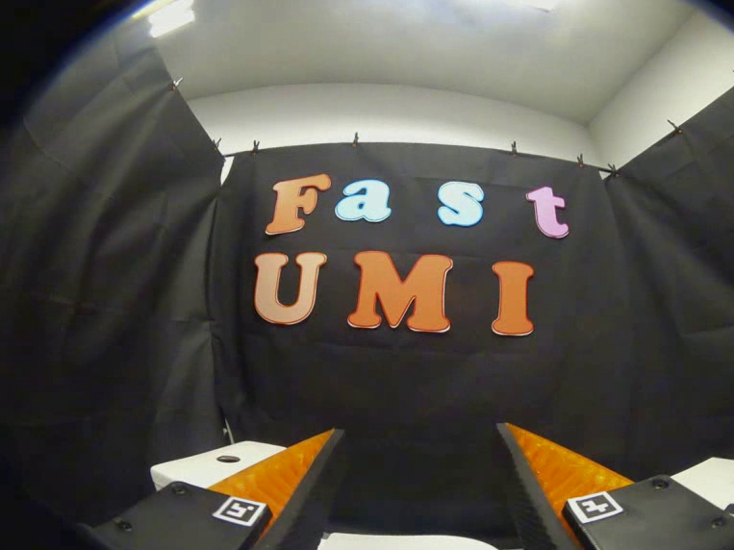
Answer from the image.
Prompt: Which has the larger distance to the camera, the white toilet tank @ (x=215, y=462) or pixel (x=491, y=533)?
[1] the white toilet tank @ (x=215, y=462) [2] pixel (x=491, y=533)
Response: 2

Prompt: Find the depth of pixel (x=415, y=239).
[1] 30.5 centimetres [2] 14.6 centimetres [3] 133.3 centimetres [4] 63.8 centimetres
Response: 3

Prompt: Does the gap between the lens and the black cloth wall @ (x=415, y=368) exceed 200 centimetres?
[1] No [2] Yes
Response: 1

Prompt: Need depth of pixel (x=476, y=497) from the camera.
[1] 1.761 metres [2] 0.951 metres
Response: 2

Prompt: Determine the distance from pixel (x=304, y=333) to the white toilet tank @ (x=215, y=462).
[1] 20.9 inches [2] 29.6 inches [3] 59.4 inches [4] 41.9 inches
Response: 2

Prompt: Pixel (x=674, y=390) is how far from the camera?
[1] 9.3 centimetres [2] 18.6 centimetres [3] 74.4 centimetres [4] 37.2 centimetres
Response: 3

